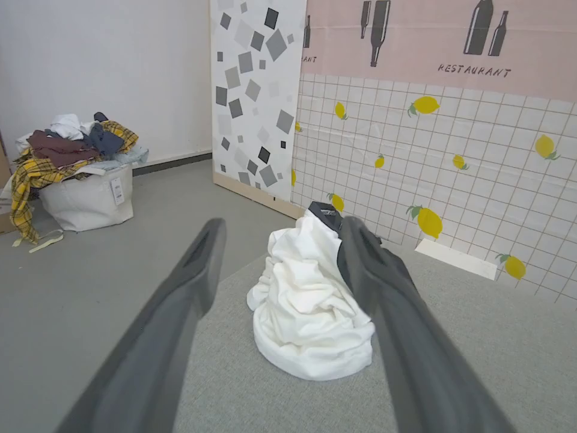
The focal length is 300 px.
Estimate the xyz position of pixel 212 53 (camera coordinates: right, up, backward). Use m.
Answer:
(-0.339, 0.730, -1.277)

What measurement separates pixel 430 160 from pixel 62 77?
1.494 m

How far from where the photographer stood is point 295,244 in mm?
344

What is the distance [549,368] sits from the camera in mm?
317

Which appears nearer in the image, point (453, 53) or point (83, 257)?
point (453, 53)

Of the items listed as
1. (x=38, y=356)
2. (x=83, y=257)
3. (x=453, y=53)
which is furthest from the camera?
(x=83, y=257)

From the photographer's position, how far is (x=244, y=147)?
1348 mm

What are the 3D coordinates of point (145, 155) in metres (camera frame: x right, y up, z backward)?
(-0.615, 0.263, -1.231)

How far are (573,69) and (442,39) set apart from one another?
0.294 m

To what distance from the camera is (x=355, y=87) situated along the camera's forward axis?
955mm

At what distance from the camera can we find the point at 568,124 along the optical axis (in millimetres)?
683

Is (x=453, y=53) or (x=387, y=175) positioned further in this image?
(x=387, y=175)

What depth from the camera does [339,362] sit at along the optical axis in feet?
0.971

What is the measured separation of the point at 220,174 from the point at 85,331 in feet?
3.127

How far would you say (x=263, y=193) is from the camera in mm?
1374

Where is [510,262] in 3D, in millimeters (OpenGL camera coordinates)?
(619, -128, -851)

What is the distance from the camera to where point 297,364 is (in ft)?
0.976

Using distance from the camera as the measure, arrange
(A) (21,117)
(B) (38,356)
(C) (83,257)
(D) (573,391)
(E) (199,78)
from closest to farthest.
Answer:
(D) (573,391), (B) (38,356), (C) (83,257), (A) (21,117), (E) (199,78)

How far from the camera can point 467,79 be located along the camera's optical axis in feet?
2.522

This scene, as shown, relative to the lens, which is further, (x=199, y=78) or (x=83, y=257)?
(x=199, y=78)

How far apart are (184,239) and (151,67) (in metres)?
0.960

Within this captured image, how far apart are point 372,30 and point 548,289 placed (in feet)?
2.857

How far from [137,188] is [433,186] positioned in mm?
1387
